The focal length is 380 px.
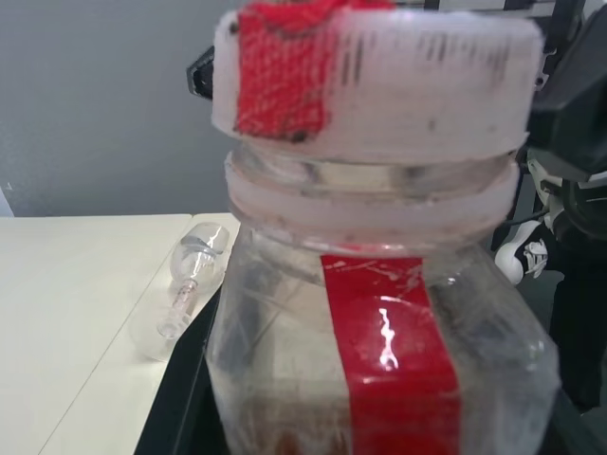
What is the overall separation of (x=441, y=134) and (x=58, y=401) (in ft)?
1.27

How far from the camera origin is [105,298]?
0.44m

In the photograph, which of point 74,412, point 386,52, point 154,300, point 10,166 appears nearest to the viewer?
point 386,52

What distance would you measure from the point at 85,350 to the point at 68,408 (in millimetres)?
66

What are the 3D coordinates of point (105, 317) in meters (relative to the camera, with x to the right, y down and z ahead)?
(-0.220, 0.098, 0.411)

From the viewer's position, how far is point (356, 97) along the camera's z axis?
0.198 ft

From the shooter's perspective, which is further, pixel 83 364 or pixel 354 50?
pixel 83 364

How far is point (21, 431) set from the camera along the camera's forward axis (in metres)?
0.30

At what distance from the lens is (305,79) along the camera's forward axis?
0.197 feet

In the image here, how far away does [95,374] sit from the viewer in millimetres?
344

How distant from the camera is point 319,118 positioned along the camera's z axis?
2.44 inches

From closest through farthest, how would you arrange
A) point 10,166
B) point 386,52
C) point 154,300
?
1. point 386,52
2. point 154,300
3. point 10,166

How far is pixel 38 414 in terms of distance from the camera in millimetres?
310

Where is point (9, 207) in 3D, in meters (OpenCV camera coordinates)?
(-0.595, -0.044, 0.743)

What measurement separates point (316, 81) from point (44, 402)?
1.274ft

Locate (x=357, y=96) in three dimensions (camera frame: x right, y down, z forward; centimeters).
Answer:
(0.9, -2.1, 6.0)

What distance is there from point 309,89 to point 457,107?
0.03 metres

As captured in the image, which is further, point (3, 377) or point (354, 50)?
point (3, 377)

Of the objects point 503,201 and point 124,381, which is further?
point 124,381

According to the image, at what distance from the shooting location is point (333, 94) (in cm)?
6.0

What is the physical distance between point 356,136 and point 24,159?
0.84 m

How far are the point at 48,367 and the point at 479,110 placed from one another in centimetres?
42.9

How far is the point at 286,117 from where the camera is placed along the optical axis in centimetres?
6.2
